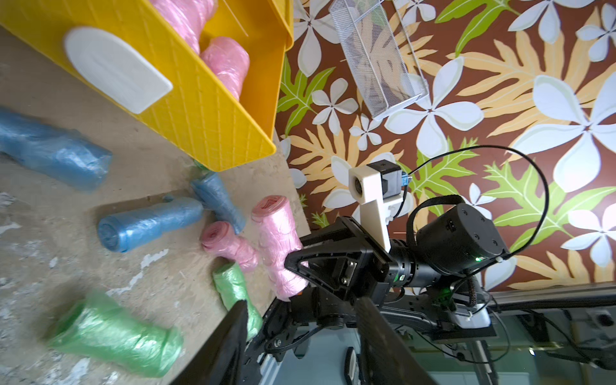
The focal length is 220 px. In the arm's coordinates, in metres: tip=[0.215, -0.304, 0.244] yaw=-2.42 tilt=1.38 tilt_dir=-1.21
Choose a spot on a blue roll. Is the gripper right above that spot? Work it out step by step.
Blue roll: pixel (127, 230)
Spot straight below the gripper: (78, 342)
Offset right in the image ≈ -0.013 m (as if seen from straight overhead; perspective puts the point's pixel right of the landing spot)
Offset up in the image ≈ 0.086 m
Image right, in the arm's axes = (cos(yaw), sin(yaw)) = (cos(-2.42), sin(-2.42)) = (-0.751, -0.661)
Image up, in the arm's axes = (-sin(yaw), cos(yaw)) = (0.661, -0.751)
Move = offset right · image right + offset up · image up = -0.013 · (-0.751, -0.661) + 0.086 · (0.661, -0.751) = (0.067, -0.056) m
Target = tip + move = (0.215, -0.304) + (0.067, -0.056) = (0.282, -0.360) m
Length of the move = √(0.067² + (-0.056)²) = 0.087 m
Lined up (within 0.02 m)? 0.087 ≥ 0.02, so no
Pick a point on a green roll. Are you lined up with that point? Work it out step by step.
Green roll: pixel (99, 332)
Spot straight below the gripper: (78, 342)
Offset right in the image ≈ 0.009 m
Offset up in the image ≈ 0.008 m
Image right, in the arm's axes = (cos(yaw), sin(yaw)) = (cos(-2.42), sin(-2.42)) = (-0.751, -0.661)
Image up, in the arm's axes = (-sin(yaw), cos(yaw)) = (0.661, -0.751)
Move = offset right · image right + offset up · image up = 0.009 · (-0.751, -0.661) + 0.008 · (0.661, -0.751) = (-0.001, -0.012) m
Target = tip + move = (0.215, -0.304) + (-0.001, -0.012) = (0.214, -0.316) m
Length of the move = √((-0.001)² + (-0.012)²) = 0.012 m
Lined up (within 0.02 m)? 0.012 < 0.02, so yes
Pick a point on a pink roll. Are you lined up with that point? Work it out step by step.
Pink roll: pixel (225, 56)
Spot straight below the gripper: (78, 342)
Offset right in the image ≈ -0.061 m (as if seen from straight overhead; perspective puts the point's pixel right of the landing spot)
Offset up in the image ≈ 0.179 m
Image right, in the arm's axes = (cos(yaw), sin(yaw)) = (cos(-2.42), sin(-2.42)) = (-0.751, -0.661)
Image up, in the arm's axes = (-sin(yaw), cos(yaw)) = (0.661, -0.751)
Move = offset right · image right + offset up · image up = -0.061 · (-0.751, -0.661) + 0.179 · (0.661, -0.751) = (0.164, -0.094) m
Target = tip + move = (0.215, -0.304) + (0.164, -0.094) = (0.379, -0.398) m
Length of the move = √(0.164² + (-0.094)²) = 0.189 m
Lined up (within 0.02 m)? 0.189 ≥ 0.02, so no
